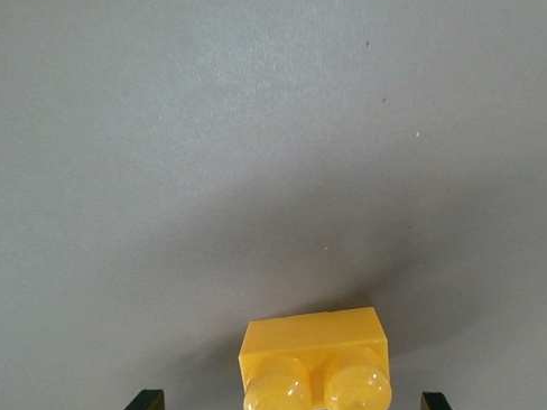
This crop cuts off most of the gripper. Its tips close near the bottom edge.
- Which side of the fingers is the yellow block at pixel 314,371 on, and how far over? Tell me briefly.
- 0.007 m to the right, more or less.
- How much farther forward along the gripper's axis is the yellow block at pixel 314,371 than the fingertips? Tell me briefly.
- 0.016 m.
